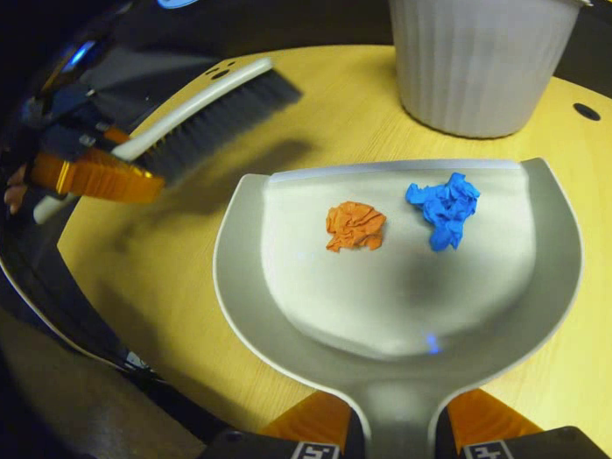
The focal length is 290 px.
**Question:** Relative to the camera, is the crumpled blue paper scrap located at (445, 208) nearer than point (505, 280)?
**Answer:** No.

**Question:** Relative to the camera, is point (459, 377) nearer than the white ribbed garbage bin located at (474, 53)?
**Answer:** Yes.

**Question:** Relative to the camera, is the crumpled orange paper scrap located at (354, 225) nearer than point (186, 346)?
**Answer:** Yes.

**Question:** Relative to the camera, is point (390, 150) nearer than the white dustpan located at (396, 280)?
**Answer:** No.

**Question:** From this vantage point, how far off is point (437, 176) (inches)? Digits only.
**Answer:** 6.7

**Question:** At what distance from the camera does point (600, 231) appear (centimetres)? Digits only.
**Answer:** 13.7

